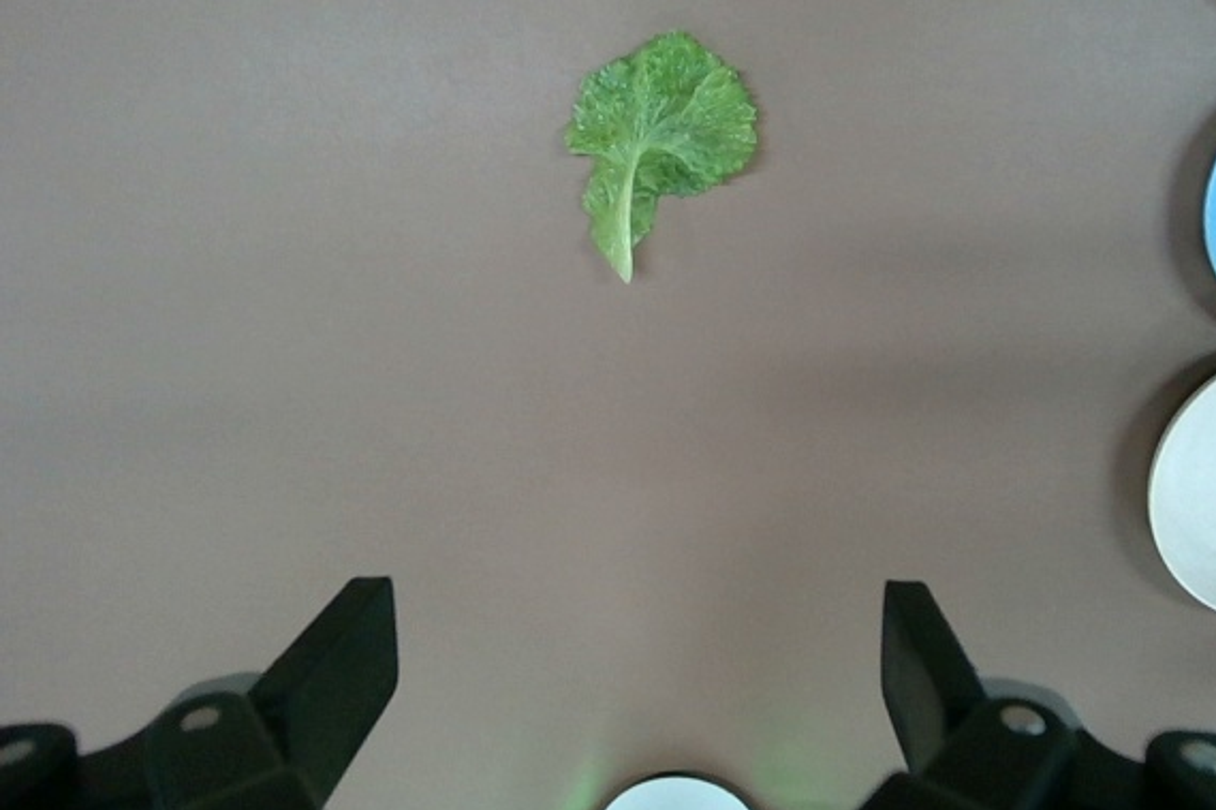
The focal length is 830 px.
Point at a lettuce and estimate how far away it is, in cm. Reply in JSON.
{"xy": [663, 122], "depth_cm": 57.3}
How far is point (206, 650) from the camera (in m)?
0.678
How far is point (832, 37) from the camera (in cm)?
57.4
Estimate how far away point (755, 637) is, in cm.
67.0
